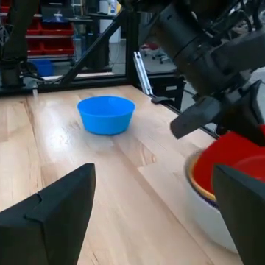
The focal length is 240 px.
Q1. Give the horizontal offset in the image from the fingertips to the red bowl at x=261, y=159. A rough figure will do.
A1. Right 15 cm.

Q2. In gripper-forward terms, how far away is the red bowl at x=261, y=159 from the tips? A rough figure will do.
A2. About 17 cm.

